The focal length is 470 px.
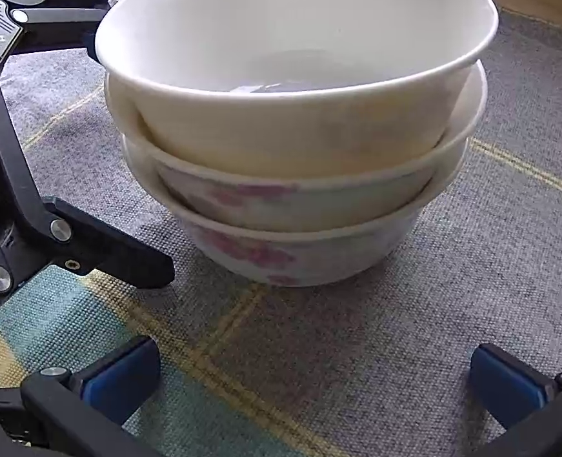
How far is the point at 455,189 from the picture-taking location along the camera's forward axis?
18.6cm

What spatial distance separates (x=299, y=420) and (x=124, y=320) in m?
0.067

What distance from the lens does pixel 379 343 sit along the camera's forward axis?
14.6 centimetres

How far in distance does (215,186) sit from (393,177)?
3.9cm

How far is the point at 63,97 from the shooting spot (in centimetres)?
23.6

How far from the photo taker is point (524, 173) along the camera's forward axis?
193 millimetres

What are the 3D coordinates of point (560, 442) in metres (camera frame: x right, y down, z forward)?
(0.044, 0.034, 0.061)

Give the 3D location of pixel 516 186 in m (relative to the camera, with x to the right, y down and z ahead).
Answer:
(0.101, -0.018, 0.188)

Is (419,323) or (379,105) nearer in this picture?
(379,105)

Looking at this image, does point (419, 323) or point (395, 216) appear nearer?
point (395, 216)

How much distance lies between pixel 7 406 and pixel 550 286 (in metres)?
0.173

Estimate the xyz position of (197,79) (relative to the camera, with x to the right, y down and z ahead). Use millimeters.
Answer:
(-28, -49, 152)

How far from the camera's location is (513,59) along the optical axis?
25.6 centimetres

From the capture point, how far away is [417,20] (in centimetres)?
14.0

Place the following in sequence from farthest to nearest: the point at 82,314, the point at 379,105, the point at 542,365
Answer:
the point at 82,314 → the point at 542,365 → the point at 379,105

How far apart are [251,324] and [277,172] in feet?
0.220

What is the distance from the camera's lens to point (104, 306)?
0.158m

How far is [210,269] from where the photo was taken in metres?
0.167

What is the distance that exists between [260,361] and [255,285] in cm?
2.8

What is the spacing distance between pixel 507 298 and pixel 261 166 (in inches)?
4.16

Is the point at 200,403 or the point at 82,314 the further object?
the point at 82,314

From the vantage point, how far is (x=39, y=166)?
0.204 m

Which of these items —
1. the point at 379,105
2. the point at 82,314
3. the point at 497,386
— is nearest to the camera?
the point at 379,105
